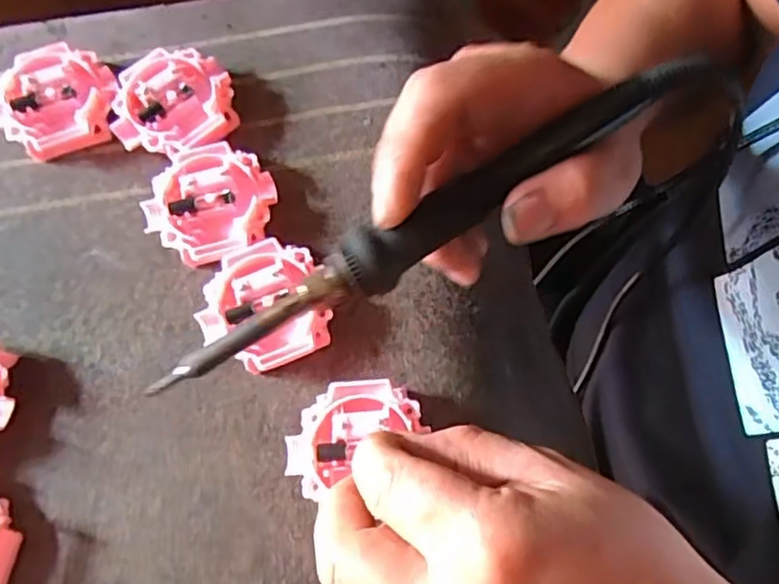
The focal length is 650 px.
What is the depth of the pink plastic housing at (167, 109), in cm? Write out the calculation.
Opposite edges: (110, 124), (239, 124)
Actual size ≈ 6.0 cm
Apparent size = 239 − 110 = 129 px
Distance = focal length × actual size / apparent size = 650 × 6.0 / 129 = 30.2 cm
